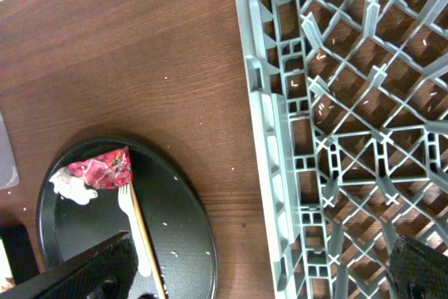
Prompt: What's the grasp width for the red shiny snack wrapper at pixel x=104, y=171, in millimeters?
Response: approximately 52 millimeters

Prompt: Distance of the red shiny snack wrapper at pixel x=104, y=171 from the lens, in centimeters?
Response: approximately 41.2 centimeters

